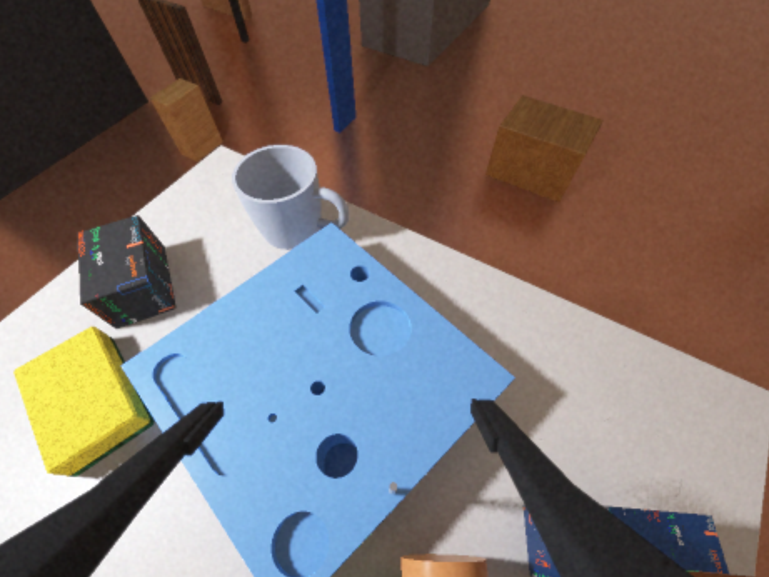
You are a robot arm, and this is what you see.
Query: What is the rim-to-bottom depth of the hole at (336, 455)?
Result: 4 centimetres.
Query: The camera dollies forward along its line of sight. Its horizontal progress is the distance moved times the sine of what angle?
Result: 33 degrees.
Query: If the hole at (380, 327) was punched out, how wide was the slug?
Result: 5 centimetres.
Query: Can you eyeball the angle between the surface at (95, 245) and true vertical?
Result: 90 degrees.
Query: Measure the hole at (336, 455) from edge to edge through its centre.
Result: 3 centimetres.
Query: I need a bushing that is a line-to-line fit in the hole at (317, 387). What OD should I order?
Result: 1 centimetre.
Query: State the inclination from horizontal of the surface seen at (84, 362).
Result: 0 degrees.
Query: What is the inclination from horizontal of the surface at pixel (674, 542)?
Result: 0 degrees.
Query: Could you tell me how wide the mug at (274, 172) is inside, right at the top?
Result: 7 centimetres.
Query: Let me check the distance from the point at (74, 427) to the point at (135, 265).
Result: 13 centimetres.
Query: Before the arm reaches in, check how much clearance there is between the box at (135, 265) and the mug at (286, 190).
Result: 9 centimetres.
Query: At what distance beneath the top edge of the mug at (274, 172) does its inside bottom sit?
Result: 7 centimetres.
